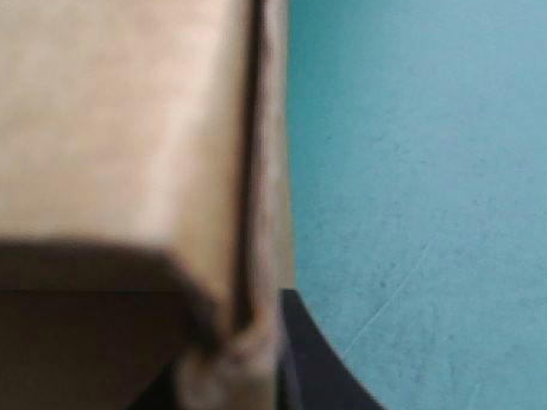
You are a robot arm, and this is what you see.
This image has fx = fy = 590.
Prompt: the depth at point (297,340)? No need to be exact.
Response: 10 cm

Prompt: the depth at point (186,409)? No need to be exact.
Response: 8 cm

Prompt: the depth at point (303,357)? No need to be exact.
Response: 9 cm

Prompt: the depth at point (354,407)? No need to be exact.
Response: 8 cm

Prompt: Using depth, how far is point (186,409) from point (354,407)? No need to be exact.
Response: 2 cm

